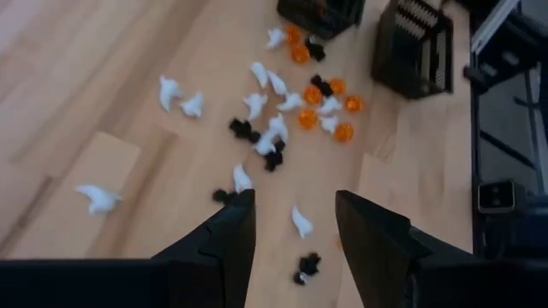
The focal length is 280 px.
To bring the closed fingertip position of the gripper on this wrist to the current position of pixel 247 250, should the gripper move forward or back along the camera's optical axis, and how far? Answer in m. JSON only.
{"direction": "back", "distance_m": 0.022}

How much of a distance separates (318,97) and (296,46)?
0.256 ft

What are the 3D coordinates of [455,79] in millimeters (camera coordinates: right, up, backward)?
(315, 135, -480)

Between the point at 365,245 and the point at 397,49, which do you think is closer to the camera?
the point at 365,245

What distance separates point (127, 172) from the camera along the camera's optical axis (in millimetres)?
245

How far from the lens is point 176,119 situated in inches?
10.87

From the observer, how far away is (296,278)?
0.27 metres

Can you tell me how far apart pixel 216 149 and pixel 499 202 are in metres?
0.37

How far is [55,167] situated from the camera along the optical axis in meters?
0.23

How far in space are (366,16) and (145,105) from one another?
36.2 cm

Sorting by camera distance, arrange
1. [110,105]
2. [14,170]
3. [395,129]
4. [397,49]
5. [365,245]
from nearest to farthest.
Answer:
[365,245]
[14,170]
[110,105]
[395,129]
[397,49]

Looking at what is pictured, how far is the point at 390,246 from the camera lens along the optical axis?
2.63 inches

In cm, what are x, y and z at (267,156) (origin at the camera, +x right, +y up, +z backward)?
(-0.9, -0.1, -29.3)

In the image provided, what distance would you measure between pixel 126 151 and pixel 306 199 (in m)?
0.18

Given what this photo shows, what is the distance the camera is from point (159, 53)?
290 mm

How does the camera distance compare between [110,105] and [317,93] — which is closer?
[110,105]

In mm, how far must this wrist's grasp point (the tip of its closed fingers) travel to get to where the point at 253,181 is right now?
179

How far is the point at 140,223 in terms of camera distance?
237 millimetres

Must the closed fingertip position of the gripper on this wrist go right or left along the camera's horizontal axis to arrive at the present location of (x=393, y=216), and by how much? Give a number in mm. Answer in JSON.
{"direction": "right", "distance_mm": 24}

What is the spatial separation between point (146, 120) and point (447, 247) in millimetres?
265

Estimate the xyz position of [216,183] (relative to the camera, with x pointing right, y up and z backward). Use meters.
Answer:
(-0.058, -0.026, -0.271)

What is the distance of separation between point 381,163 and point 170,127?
0.844 feet

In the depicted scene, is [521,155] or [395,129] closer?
[395,129]

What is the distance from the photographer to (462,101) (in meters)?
0.47

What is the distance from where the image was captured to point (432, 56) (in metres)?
0.43

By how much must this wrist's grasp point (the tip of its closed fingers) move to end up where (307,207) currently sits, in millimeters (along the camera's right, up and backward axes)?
(24, -36, -190)

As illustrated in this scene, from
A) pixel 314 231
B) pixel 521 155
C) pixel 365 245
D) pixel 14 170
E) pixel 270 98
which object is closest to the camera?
pixel 365 245
